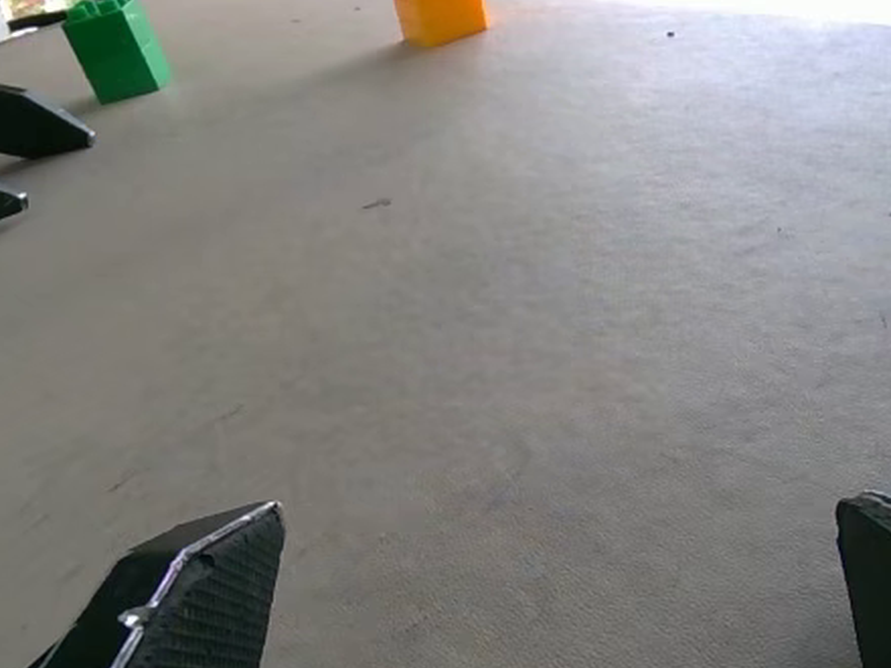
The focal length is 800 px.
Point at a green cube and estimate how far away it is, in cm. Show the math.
Position in the image: (108, 31)
Endpoints: (82, 64), (151, 30)
Span in the image = sqrt((151 - 82)**2 + (64 - 30)**2) = 77 px
Real span ~ 3.8 cm
Depth = focal length * real span / span in the image = 800 * 3.8 / 77 = 39.5 cm
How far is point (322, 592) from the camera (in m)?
0.12
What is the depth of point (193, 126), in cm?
33.5
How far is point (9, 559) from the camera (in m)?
0.15
